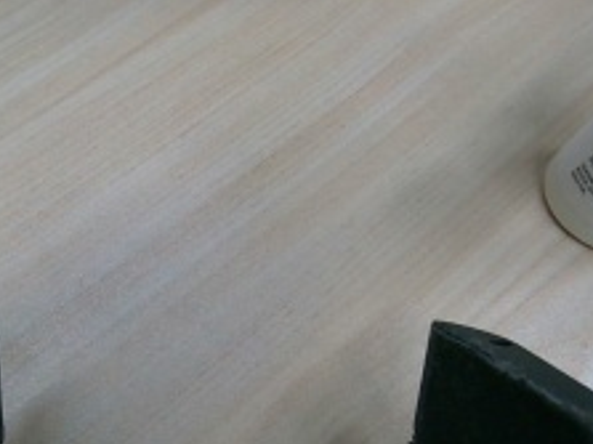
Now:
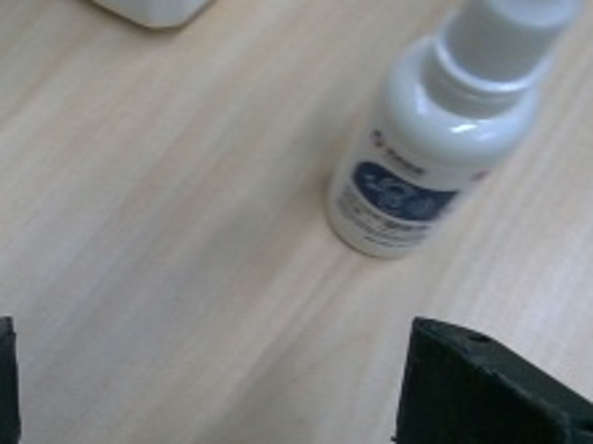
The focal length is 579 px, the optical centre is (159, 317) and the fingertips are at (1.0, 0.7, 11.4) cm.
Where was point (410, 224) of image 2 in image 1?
out of view
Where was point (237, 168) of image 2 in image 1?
[439, 124]
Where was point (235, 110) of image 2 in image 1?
[439, 65]
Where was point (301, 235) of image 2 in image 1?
[510, 210]
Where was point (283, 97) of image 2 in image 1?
[500, 60]
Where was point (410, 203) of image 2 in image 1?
out of view
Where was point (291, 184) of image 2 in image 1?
[503, 152]
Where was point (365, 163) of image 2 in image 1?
out of view
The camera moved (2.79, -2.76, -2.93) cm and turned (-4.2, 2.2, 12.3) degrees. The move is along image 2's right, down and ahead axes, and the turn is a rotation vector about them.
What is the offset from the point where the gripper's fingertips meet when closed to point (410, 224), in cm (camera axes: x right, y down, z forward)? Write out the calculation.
Same point in image 1: out of view, so can't triangulate
Depth by eye ≈ 14.0 cm
Right of the camera = (x − centre x) × depth / focal length = (410 − 159) × 14.0 / 579 = 6.1 cm
Down from the camera = (y − centre y) × depth / focal length = (224 − 317) × 14.0 / 579 = -2.2 cm
Offset = (right, down, depth) − fingertips = (6.1, -2.2, 14.0) − (1.0, 0.7, 11.4) = (5.1, -2.9, 2.6) cm
Would the fingertips close on that exact spot? no
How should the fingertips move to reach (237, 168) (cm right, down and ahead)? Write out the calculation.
Same point in image 1: (439, 124)
Lens distortion: small
Corrected for the turn = (439, 124) rotated by (4.2, -2.2, -12.3) degrees = (368, 25)
Parallax in y = 25 − 168 = -143 px
Pixels from centre = 25 − 317 = -292 px
Depth = (focal length × move down − pixels from centre × move ahead) / parallax = (579 × (-2.76) − (-292) × (-2.93)) / (-143) = (-1598.04 − 855.56) / (-143) = -2453.6 / (-143) = 17.2 cm
Right of the camera = (x − centre x) × depth / focal length = (237 − 159) × 17.2 / 579 = 2.3 cm
Down from the camera = (y − centre y) × depth / focal length = (168 − 317) × 17.2 / 579 = -4.4 cm
Offset = (right, down, depth) − fingertips = (2.3, -4.4, 17.2) − (1.0, 0.7, 11.4) = (1.3, -5.1, 5.8) cm
Would the fingertips close on that exact spot? no
